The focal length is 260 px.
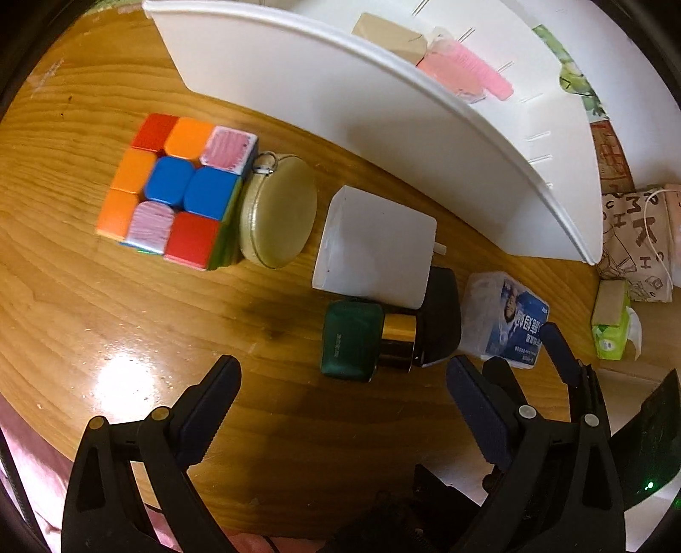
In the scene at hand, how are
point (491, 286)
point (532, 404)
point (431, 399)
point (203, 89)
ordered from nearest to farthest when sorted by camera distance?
point (203, 89), point (491, 286), point (431, 399), point (532, 404)

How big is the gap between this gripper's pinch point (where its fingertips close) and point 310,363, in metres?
0.027

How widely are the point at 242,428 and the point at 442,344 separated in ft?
0.438

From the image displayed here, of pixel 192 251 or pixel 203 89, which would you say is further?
pixel 203 89

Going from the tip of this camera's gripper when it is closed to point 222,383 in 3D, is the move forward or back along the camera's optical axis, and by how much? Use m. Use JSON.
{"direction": "back", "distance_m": 0.042}

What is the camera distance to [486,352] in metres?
0.147

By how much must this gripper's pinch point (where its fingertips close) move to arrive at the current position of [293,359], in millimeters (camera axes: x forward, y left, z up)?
(14, 27, -8)

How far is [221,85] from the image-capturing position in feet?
0.339

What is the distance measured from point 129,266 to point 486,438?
0.188 m

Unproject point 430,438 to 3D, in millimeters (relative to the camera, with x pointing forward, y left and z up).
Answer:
(179, -73, -126)

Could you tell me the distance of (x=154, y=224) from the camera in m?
0.074

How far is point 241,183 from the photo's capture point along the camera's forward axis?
8.6cm

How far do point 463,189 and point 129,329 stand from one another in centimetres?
21.1

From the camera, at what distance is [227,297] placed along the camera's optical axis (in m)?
0.133

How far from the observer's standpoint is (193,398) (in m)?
0.073

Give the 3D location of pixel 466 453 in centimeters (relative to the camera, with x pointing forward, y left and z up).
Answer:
(19.6, -12.2, -16.5)

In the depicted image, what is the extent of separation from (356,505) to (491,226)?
24.7 centimetres

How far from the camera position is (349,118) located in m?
0.110

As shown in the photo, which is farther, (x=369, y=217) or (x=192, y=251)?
(x=369, y=217)

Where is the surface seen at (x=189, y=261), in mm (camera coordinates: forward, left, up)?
(79, 52, 8)

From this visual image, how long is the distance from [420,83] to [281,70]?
0.201 ft

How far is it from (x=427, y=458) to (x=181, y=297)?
0.733 feet

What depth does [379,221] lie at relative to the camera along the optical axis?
124 mm

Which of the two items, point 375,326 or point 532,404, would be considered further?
point 532,404

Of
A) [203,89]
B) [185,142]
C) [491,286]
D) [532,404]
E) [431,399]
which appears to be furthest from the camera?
[532,404]

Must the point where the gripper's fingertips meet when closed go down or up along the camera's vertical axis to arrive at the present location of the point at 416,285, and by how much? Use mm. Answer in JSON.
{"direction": "up", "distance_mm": 34}

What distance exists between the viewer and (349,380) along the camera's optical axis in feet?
0.388
